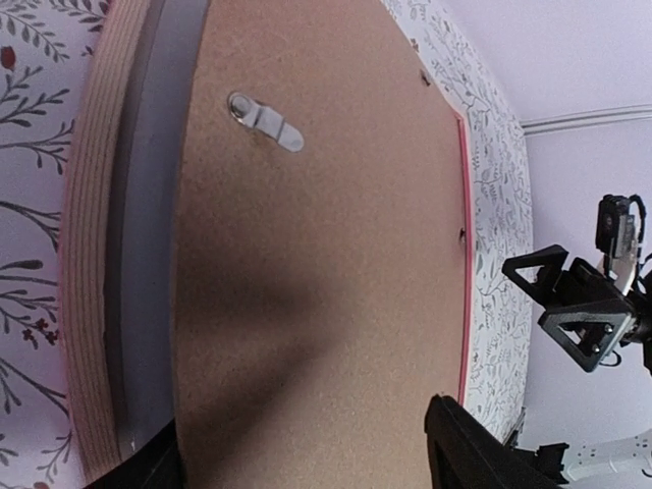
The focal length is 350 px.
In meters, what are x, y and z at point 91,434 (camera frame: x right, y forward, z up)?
(-0.086, 0.095, -0.072)

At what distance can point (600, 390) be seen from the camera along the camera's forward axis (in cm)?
59.8

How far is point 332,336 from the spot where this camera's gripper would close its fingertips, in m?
0.050

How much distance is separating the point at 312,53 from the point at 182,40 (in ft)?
0.196

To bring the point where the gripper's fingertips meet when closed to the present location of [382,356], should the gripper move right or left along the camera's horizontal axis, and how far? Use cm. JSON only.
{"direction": "right", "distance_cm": 3.2}

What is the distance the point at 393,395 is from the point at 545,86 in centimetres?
72.0

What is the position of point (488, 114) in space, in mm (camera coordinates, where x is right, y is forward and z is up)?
(259, 478, 196)

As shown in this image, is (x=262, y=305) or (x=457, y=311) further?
(x=457, y=311)

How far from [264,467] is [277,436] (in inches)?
0.49

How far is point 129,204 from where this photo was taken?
115mm

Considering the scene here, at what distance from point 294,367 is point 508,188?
0.550 metres

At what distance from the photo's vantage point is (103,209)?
0.351 ft

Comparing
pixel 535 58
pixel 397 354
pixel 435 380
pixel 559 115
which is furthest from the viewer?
pixel 559 115

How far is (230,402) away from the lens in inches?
3.69

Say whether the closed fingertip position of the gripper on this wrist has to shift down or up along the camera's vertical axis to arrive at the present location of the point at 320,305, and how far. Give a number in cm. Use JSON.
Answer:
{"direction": "up", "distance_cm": 2.6}

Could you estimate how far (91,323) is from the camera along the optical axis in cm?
10.1

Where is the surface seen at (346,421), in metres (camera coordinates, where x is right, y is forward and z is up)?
(0.011, 0.148, -0.085)

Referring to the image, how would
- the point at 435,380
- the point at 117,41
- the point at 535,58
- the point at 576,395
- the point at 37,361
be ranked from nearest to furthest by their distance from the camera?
the point at 37,361 → the point at 117,41 → the point at 435,380 → the point at 535,58 → the point at 576,395

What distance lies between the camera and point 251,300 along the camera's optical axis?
107 mm

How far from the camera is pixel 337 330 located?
0.146 m

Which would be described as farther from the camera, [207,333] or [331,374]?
[331,374]

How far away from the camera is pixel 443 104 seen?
319 mm

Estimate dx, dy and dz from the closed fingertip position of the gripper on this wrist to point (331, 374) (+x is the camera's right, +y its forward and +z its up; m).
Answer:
(0.003, 0.047, -0.006)

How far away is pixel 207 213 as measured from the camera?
0.095m

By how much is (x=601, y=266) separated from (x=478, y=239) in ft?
0.499

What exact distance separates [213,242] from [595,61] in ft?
2.447

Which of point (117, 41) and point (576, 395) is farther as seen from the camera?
point (576, 395)
